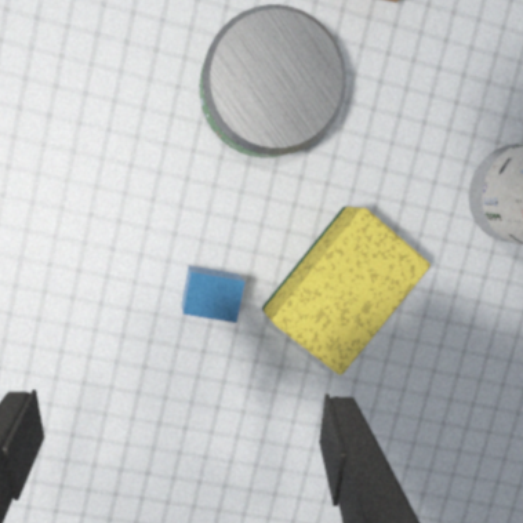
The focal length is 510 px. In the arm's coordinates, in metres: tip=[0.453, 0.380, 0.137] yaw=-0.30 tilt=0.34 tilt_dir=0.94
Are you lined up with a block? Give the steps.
Block: at (213, 294)
Spot straight below the gripper: (169, 283)
Error right in the image ≈ 0.026 m
Error up in the image ≈ -0.002 m
Image right, in the arm's axes = (cos(yaw), sin(yaw)) = (cos(-0.30), sin(-0.30)) = (0.955, -0.296)
Image up, in the arm's axes = (-sin(yaw), cos(yaw)) = (0.296, 0.955)
Move = error right × image right + error up × image up = 0.026 × (0.955, -0.296) + (-0.002) × (0.296, 0.955) = (0.024, -0.010) m
New position = tip + move = (0.453, 0.380) + (0.024, -0.010) = (0.477, 0.370) m
Length of the move = √(0.024² + (-0.010)²) = 0.026 m
Lined up (within 0.02 m)? 0.026 ≥ 0.02, so no
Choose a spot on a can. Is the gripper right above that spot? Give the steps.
Can: at (272, 82)
Spot straight below the gripper: (169, 283)
Error right in the image ≈ 0.057 m
Error up in the image ≈ 0.123 m
Image right, in the arm's axes = (cos(yaw), sin(yaw)) = (cos(-0.30), sin(-0.30)) = (0.955, -0.296)
Image up, in the arm's axes = (-sin(yaw), cos(yaw)) = (0.296, 0.955)
Move = error right × image right + error up × image up = 0.057 × (0.955, -0.296) + 0.123 × (0.296, 0.955) = (0.091, 0.101) m
New position = tip + move = (0.453, 0.380) + (0.091, 0.101) = (0.544, 0.481) m
Length of the move = √(0.091² + 0.101²) = 0.136 m
Lined up (within 0.02 m)? 0.136 ≥ 0.02, so no
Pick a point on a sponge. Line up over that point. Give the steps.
Sponge: at (345, 287)
Spot straight below the gripper: (169, 283)
Error right in the image ≈ 0.106 m
Error up in the image ≈ 0.003 m
Image right, in the arm's axes = (cos(yaw), sin(yaw)) = (cos(-0.30), sin(-0.30)) = (0.955, -0.296)
Image up, in the arm's axes = (-sin(yaw), cos(yaw)) = (0.296, 0.955)
Move = error right × image right + error up × image up = 0.106 × (0.955, -0.296) + 0.003 × (0.296, 0.955) = (0.102, -0.029) m
New position = tip + move = (0.453, 0.380) + (0.102, -0.029) = (0.555, 0.351) m
Length of the move = √(0.102² + (-0.029)²) = 0.106 m
Lined up to begin with (within 0.02 m)? 0.106 ≥ 0.02, so no
